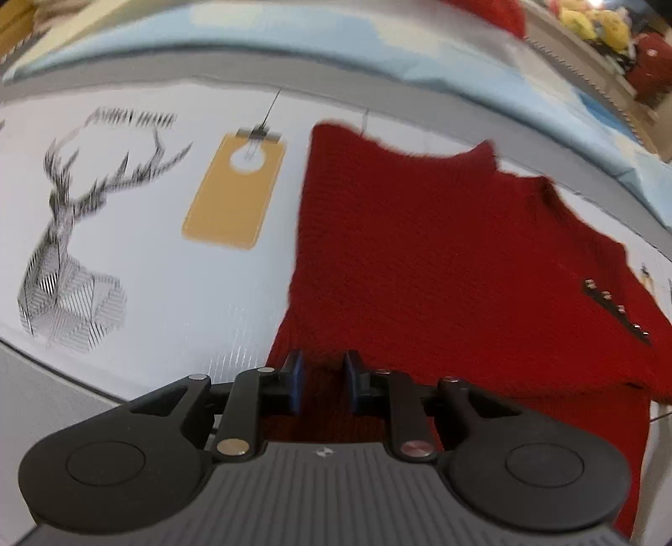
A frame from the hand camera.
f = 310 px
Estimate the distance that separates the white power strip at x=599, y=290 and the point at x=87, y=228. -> I can't answer that: there isn't a white power strip in the photo.
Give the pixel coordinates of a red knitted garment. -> x=441, y=261
